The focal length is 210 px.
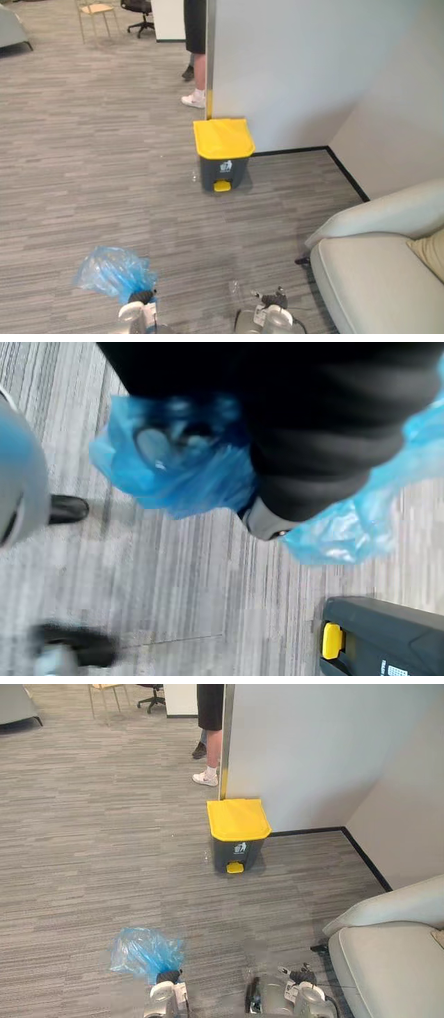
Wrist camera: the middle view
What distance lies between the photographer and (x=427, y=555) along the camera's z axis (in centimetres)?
126.2

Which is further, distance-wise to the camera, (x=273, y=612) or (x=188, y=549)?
(x=273, y=612)

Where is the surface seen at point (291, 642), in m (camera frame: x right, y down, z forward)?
(0.225, 0.466, 0.779)

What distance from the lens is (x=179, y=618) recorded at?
61.4 centimetres

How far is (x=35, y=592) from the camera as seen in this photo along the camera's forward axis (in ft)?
1.575

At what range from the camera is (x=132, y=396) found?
68 mm

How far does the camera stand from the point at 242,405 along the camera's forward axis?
55 mm

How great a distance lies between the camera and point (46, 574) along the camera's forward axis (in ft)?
1.610

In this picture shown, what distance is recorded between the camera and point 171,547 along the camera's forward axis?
1.994 ft

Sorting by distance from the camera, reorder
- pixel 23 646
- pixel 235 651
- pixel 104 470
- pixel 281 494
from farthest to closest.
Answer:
pixel 235 651 > pixel 23 646 > pixel 104 470 > pixel 281 494

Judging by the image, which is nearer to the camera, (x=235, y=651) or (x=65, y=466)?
(x=65, y=466)

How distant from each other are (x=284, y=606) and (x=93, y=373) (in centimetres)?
91.4

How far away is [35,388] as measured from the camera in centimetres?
48.5

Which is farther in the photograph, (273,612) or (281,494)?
(273,612)

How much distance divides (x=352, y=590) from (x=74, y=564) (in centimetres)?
103.7

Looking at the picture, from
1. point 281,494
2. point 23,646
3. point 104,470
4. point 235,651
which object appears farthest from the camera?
point 235,651

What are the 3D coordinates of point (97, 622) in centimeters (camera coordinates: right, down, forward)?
(-33.3, 26.7, 53.2)

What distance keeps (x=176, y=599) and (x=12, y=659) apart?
1.222 ft

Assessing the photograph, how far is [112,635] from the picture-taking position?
1.788 feet

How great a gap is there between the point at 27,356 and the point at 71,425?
0.586 ft

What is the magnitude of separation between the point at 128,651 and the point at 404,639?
723 mm

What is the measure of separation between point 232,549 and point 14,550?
54.1 cm

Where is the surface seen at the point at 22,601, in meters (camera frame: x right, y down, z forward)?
(-0.466, 0.193, 0.468)
